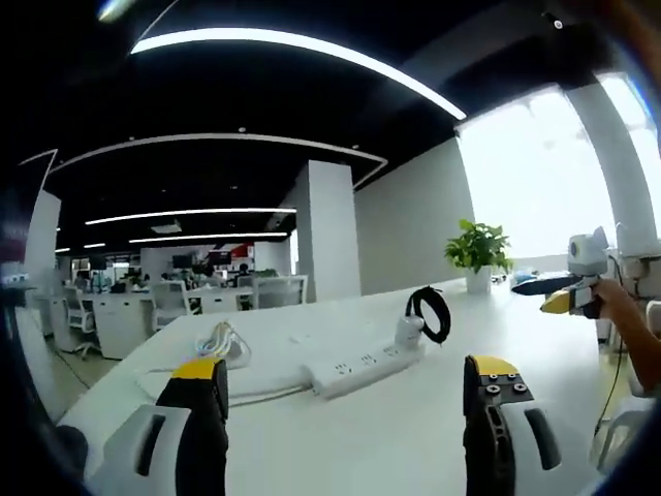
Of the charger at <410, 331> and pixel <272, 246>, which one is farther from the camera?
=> Pixel <272, 246> is deeper.
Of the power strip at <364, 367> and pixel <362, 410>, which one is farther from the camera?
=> The power strip at <364, 367> is deeper.
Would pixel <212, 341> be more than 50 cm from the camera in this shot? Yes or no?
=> No.
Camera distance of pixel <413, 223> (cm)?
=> 292.3 cm or so.
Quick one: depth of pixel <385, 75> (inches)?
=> I'd estimate 55.0 in.
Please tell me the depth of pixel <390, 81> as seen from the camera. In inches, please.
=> It's about 65.3 in away.
